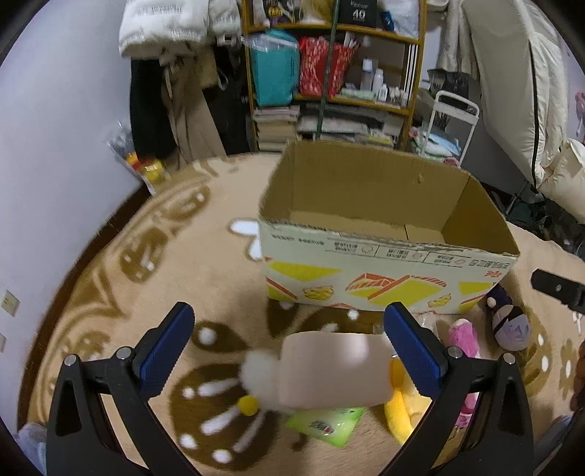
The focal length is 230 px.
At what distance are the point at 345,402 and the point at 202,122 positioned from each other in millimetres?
1023

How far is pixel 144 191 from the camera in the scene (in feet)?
3.409

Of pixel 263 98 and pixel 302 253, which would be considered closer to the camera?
pixel 302 253

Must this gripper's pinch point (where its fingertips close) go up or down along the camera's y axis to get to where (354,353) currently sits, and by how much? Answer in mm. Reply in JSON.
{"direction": "down", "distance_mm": 36}

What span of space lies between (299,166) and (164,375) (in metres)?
0.248

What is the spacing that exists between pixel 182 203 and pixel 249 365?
0.273 metres

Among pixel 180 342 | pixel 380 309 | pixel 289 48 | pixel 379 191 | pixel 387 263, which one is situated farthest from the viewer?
pixel 289 48

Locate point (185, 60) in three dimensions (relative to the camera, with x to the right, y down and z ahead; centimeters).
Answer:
(-40.7, -69.5, 60.2)

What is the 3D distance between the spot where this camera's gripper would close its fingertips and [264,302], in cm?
10.4

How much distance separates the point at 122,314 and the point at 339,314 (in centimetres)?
27.3

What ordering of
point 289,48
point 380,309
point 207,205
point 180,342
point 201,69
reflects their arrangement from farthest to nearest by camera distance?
point 201,69, point 289,48, point 207,205, point 380,309, point 180,342

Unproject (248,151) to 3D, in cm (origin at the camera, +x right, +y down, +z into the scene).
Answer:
(-20.2, -43.5, 105.1)

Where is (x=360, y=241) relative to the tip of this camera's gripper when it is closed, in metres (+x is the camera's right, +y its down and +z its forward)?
(0.046, -0.033, 0.011)

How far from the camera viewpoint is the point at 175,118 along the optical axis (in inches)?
30.14

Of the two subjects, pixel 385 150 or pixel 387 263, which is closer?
pixel 387 263

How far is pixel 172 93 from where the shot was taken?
0.666 metres

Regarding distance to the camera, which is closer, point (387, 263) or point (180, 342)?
point (180, 342)

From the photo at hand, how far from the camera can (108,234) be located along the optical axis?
862 mm

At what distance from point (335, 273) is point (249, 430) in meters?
0.164

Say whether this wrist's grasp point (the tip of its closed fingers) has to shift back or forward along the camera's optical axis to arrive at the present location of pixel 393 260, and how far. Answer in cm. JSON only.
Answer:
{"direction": "forward", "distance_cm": 2.1}

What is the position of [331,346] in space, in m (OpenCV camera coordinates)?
(0.026, 0.066, 0.126)

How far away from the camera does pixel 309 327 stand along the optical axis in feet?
0.701

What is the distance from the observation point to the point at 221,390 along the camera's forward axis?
167 millimetres

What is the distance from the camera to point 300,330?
21.1 cm

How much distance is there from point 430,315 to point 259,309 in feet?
0.619

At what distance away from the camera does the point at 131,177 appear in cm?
92.5

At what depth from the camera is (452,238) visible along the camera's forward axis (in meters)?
0.261
